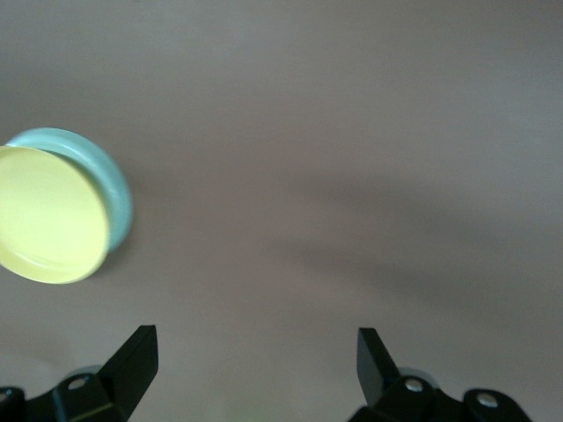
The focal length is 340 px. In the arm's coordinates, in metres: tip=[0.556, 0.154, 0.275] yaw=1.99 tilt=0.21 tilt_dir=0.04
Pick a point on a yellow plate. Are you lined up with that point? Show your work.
Yellow plate: pixel (54, 215)
Where the gripper would land: (290, 191)
Offset right in the picture ~ -0.300 m
Offset up in the picture ~ -0.027 m
Picture right, in the arm's axes = (cos(yaw), sin(yaw)) = (cos(1.99), sin(1.99)) = (-0.407, 0.913)
Picture up, in the arm's axes = (-sin(yaw), cos(yaw)) = (-0.913, -0.407)
Move = offset right * picture right + offset up * picture up = -0.300 * (-0.407, 0.913) + (-0.027) * (-0.913, -0.407) = (0.147, -0.263) m
Target = tip + move = (0.556, 0.154) + (0.147, -0.263) = (0.703, -0.109) m
Length of the move = sqrt(0.147**2 + (-0.263)**2) = 0.301 m
Lined up (within 0.02 m)? 0.301 >= 0.02, so no
